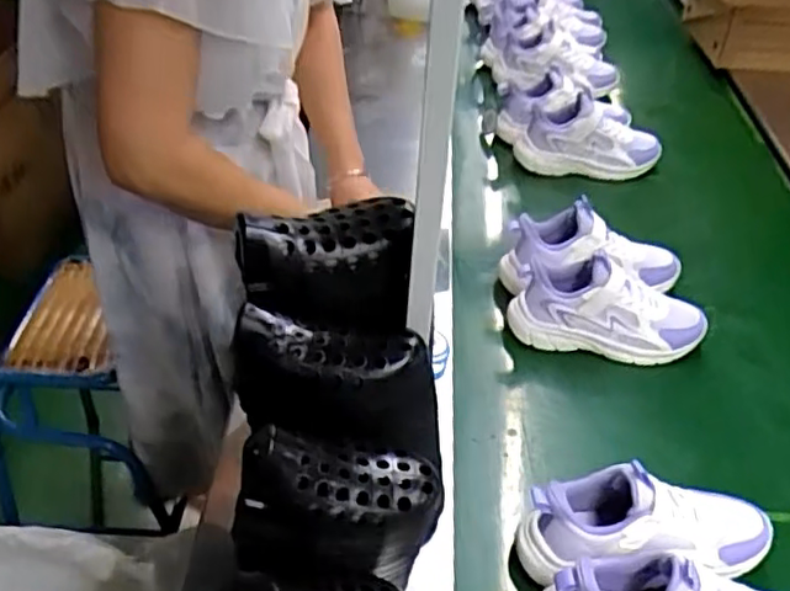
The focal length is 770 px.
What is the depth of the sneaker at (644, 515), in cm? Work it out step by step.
Edge pixels: (515, 531), (771, 520)
Physical size across the view ≈ 23.4 cm
Size in pixels = √((771 - 515)² + (531 - 520)²) = 256 px
Depth = focal length × physical size / size in pixels = 770 × 23.4 / 256 = 70.4 cm
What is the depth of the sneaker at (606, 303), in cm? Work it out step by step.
Edge pixels: (510, 299), (707, 331)
Physical size across the view ≈ 24.6 cm
Size in pixels = √((707 - 510)² + (331 - 299)²) = 200 px
Depth = focal length × physical size / size in pixels = 770 × 24.6 / 200 = 94.7 cm
